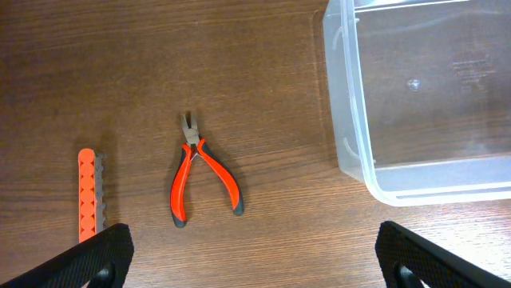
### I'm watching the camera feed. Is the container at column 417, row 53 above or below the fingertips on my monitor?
above

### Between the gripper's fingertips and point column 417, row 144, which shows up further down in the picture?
the gripper's fingertips

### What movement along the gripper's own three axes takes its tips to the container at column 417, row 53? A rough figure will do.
16cm right; 4cm up; 21cm forward

